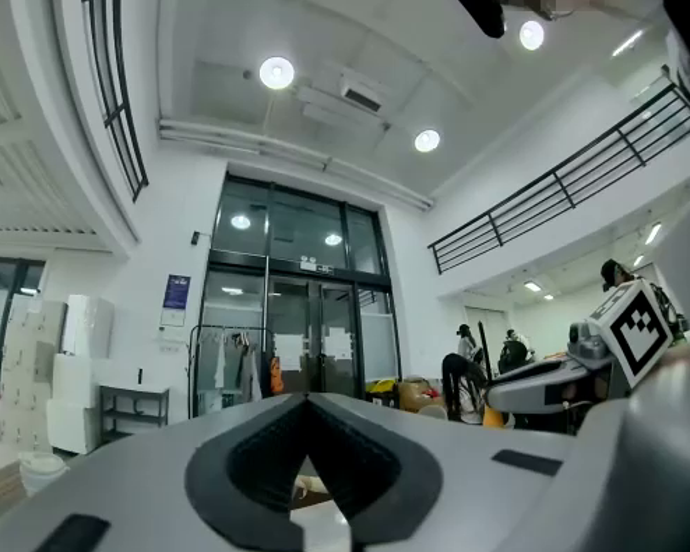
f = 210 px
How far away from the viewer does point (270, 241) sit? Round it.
approximately 342cm

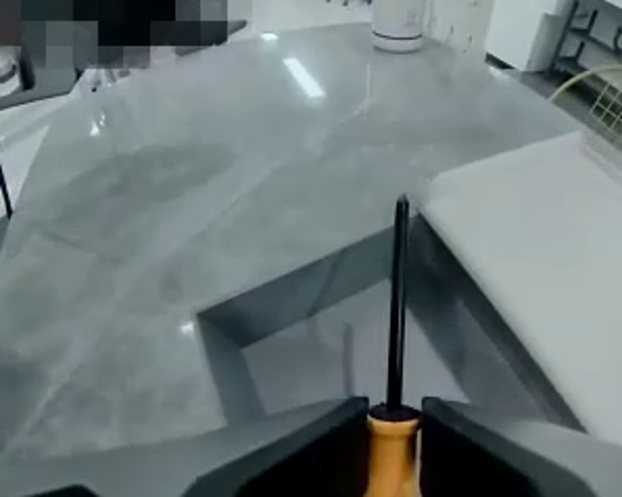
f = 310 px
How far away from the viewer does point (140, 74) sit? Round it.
approximately 48cm

